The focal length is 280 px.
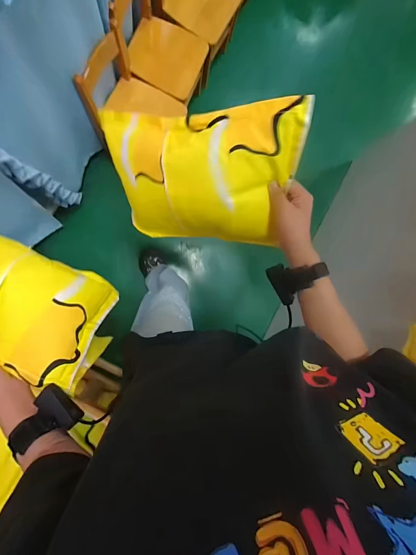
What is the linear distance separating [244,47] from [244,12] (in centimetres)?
19.1

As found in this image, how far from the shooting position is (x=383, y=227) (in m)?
1.161

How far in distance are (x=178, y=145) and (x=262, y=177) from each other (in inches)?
5.90

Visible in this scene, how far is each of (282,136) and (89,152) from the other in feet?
3.645

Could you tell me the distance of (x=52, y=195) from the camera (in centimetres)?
102.0

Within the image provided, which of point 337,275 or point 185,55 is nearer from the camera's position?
point 185,55

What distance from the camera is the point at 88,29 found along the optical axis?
0.800 metres

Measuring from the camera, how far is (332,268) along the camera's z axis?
1.539m

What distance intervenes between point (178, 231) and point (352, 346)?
39.9 cm

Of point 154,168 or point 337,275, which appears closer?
point 154,168

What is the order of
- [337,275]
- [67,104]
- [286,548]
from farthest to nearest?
1. [337,275]
2. [67,104]
3. [286,548]

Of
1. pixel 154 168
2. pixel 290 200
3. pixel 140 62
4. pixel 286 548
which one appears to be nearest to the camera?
pixel 286 548

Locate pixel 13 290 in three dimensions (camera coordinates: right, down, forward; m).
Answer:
(-0.328, 0.023, 0.478)

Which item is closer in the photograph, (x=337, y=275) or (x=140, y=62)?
(x=140, y=62)

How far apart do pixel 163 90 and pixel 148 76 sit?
73 millimetres

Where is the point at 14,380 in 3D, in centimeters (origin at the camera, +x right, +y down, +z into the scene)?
(-30.6, 16.3, 44.8)

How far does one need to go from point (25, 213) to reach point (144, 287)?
524 mm

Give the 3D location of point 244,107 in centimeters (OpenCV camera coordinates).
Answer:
(5.4, -24.9, 41.5)

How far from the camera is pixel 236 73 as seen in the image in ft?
7.375

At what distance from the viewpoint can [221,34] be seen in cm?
116.9

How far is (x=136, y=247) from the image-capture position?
1.335 metres

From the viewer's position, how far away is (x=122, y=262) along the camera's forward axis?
4.283 ft

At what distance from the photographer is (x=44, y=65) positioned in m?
0.724
